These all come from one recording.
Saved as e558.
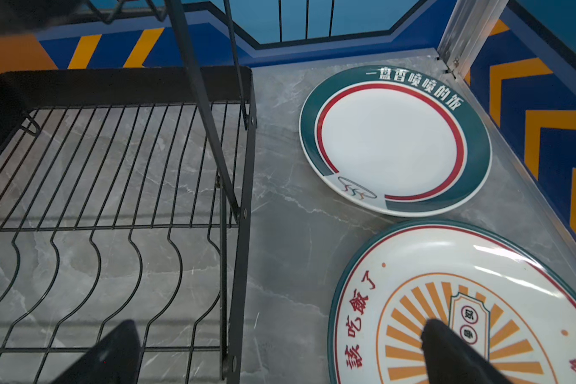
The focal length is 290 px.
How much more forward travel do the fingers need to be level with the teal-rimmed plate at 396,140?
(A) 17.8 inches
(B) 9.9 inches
(B)
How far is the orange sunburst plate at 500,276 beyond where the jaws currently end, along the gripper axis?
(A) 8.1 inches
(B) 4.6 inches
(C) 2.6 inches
(B)
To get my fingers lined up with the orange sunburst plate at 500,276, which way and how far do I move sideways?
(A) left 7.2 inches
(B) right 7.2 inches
(B)
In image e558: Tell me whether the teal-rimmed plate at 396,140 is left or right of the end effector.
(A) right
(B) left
(A)
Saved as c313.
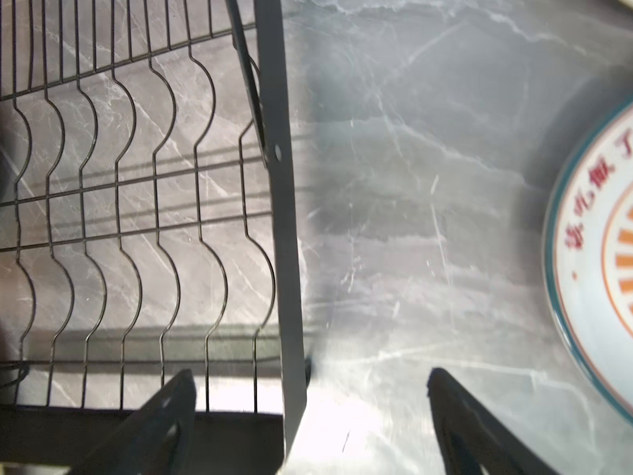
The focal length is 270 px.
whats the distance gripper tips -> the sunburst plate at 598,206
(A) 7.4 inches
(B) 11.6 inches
(A)
